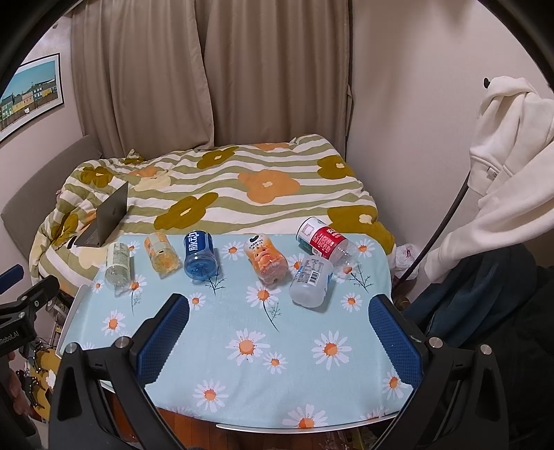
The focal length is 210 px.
Of the surface at (x=286, y=76) and the surface at (x=295, y=122), the lower depth value goes to the surface at (x=286, y=76).
The range from the camera to the surface at (x=315, y=110) is 55.1 in.
When the surface at (x=432, y=268) and the surface at (x=410, y=215) are compared by distance to the camera, the closer is the surface at (x=432, y=268).
The surface at (x=412, y=214) has a depth from the camera of 30.2 in.
The range from the camera to the surface at (x=314, y=261) is 14.1 in.
A straight line from the surface at (x=410, y=215) to the surface at (x=315, y=110) would be 43.2 in long.
